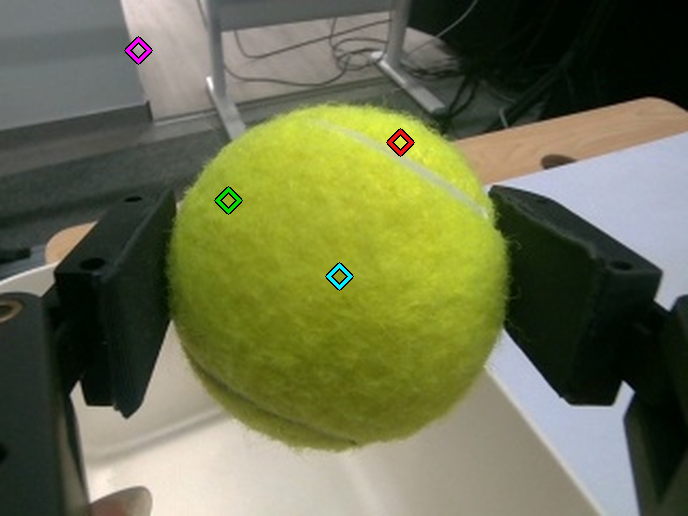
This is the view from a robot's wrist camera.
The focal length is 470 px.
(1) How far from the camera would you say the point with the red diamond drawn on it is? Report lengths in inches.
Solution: 2.8
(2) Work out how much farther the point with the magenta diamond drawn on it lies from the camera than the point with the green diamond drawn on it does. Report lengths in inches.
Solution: 77.2
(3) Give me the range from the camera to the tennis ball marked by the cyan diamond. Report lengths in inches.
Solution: 2.4
